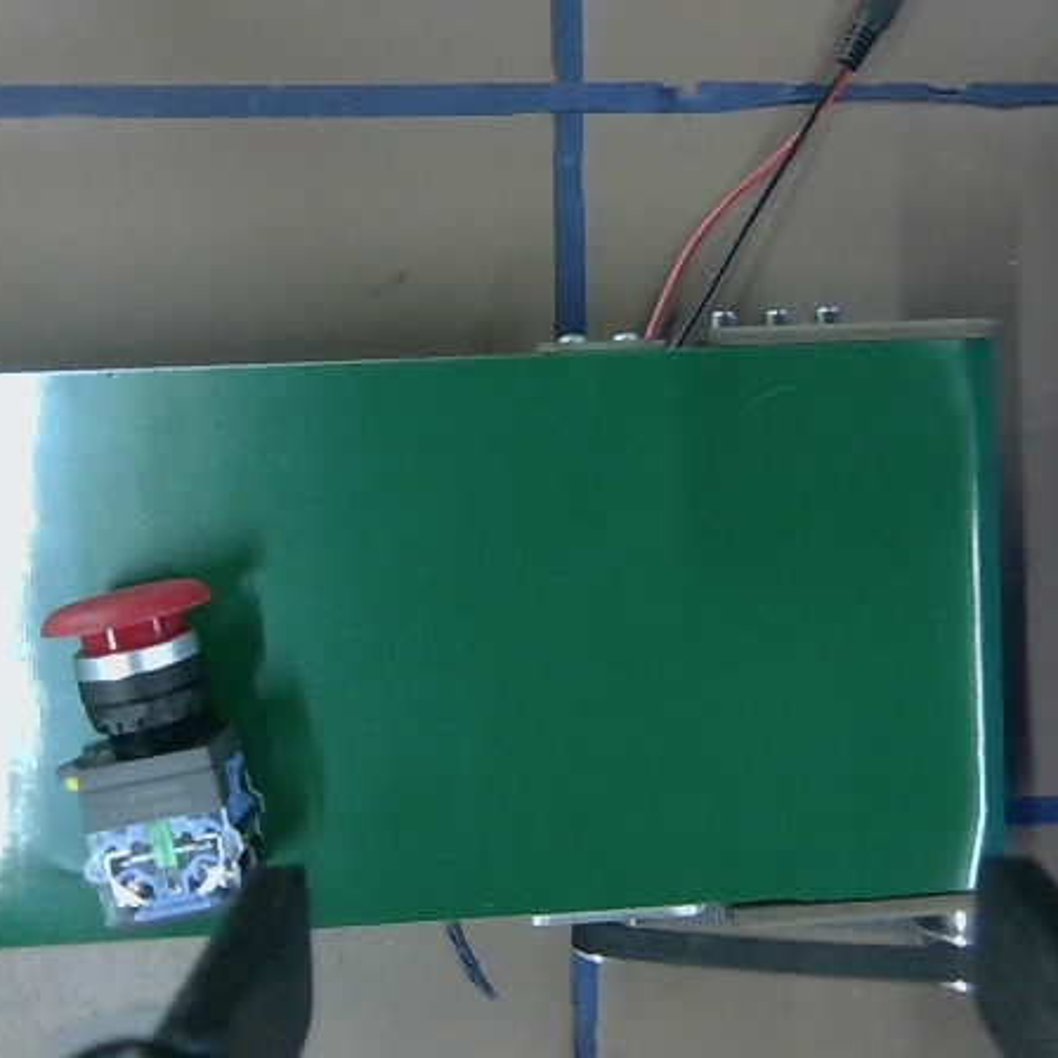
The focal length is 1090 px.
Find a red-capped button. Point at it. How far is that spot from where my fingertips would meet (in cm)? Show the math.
Where the fingertips would meet: at (638, 894), depth ≈ 16.0 cm
Red-capped button: at (128, 619), depth ≈ 27.1 cm
Forward = object depth - fingertip depth = 27.1 - 16.0 = 11.1 cm
Right of the fingertips ≈ -11.9 cm
Down from the fingertips ≈ -2.6 cm
Straight-line distance = √(forward² + right² + down²) = √(11.1² + (-11.9)² + (-2.6)²) = 16.5 cm
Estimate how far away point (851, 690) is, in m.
0.297
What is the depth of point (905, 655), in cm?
29.7
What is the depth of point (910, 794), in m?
0.298
